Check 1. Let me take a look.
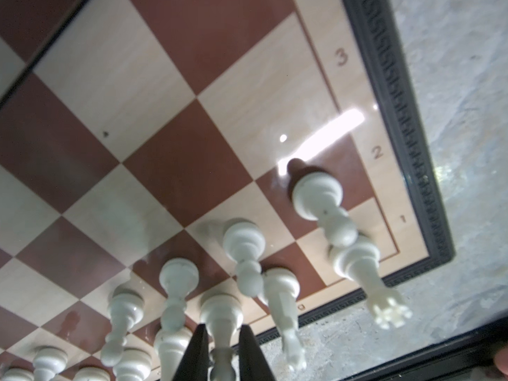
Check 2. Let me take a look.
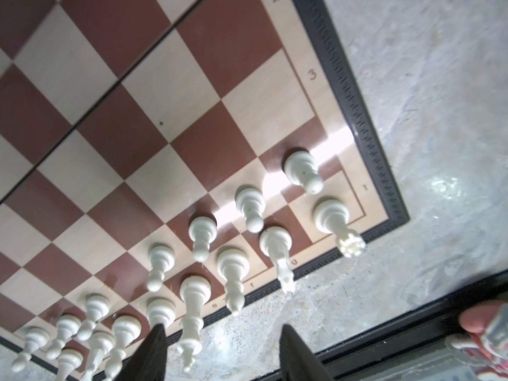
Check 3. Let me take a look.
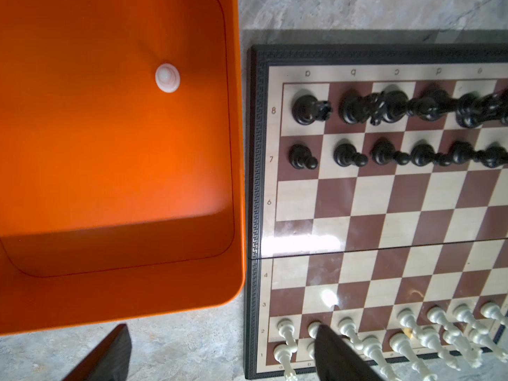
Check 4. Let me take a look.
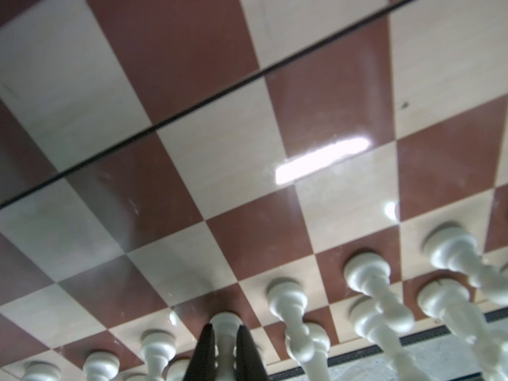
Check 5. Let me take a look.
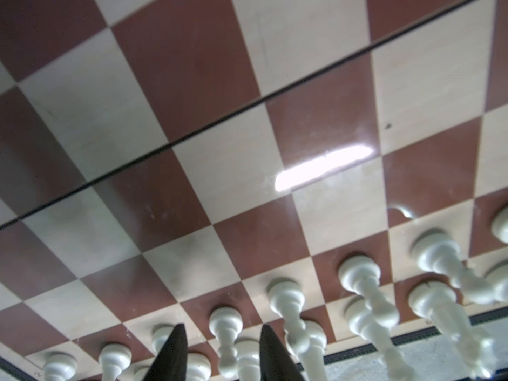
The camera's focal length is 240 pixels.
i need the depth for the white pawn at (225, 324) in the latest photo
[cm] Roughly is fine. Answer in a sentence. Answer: It's 11 centimeters away.
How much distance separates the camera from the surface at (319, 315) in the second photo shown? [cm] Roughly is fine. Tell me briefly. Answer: Maybe 20 centimeters.
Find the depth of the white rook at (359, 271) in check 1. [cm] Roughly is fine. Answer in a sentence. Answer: The depth is 9 centimeters.
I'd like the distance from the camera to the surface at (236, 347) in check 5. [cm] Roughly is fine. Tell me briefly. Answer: Around 12 centimeters.
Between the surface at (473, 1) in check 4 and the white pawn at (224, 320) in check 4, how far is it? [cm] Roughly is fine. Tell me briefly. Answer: About 12 centimeters apart.
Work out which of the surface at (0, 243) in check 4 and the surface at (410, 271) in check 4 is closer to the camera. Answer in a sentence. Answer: The surface at (0, 243) in check 4 is the nearer one.
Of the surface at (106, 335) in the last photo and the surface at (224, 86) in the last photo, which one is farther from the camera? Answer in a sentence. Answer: The surface at (106, 335) in the last photo lies farther out.
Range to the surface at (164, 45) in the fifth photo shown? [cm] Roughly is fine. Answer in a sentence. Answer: It's about 6 centimeters away.
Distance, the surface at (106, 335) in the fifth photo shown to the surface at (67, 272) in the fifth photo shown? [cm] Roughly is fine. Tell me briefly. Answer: Best guess: 4 centimeters.
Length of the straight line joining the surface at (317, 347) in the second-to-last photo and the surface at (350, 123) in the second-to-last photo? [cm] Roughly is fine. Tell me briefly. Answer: roughly 9 centimeters
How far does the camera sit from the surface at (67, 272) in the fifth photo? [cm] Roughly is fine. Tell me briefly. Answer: Close to 9 centimeters.
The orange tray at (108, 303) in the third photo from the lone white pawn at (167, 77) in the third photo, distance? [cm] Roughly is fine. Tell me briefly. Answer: Straight line: 15 centimeters.
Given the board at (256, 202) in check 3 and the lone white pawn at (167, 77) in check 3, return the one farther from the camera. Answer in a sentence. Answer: That would be the board.
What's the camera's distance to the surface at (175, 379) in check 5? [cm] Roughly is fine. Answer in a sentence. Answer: The depth is 7 centimeters.
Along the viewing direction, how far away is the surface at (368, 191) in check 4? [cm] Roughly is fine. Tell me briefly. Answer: Roughly 8 centimeters from the viewpoint.
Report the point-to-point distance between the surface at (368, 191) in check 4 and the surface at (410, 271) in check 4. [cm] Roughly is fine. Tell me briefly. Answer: Around 4 centimeters, point to point.
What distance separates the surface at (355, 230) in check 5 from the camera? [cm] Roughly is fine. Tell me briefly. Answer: Roughly 10 centimeters.
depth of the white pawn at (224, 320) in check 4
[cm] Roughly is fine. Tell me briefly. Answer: About 10 centimeters.
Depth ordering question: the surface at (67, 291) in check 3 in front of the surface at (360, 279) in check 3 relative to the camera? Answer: yes
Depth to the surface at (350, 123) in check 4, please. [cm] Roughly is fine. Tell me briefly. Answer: Depth: 7 centimeters.
